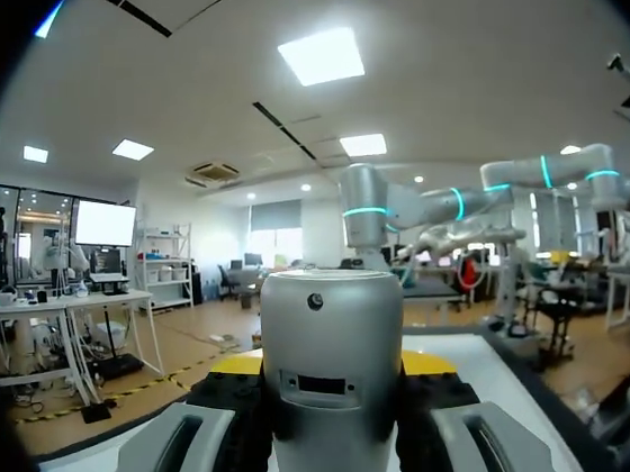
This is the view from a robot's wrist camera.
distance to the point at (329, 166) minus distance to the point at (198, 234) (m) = -0.88
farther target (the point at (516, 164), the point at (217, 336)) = point at (217, 336)
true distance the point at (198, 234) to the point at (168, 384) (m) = 4.09
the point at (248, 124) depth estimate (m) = 2.65
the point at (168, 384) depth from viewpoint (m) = 1.39
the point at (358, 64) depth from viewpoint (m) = 1.61
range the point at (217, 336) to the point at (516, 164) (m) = 3.33
